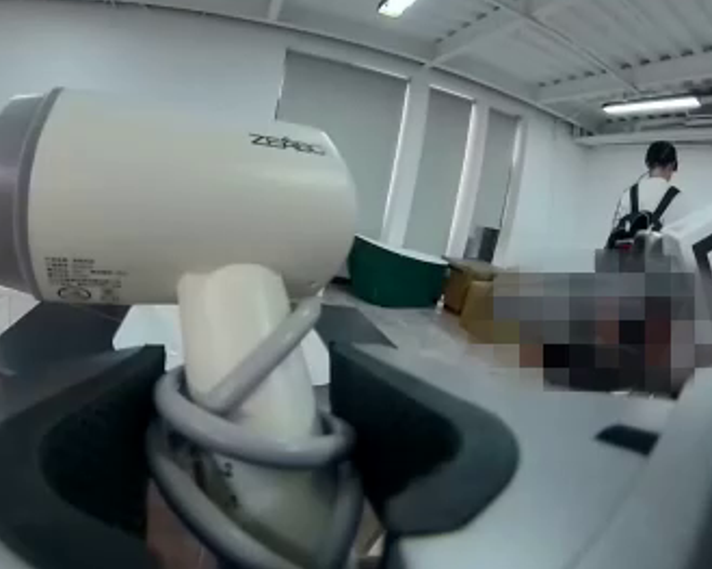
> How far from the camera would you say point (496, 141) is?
425.1cm or so.
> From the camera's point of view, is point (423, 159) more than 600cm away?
No
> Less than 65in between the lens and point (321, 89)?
No
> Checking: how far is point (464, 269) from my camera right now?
360.7cm or so.
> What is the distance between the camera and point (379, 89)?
That's 337.2cm.
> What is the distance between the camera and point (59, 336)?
42.5cm from the camera.
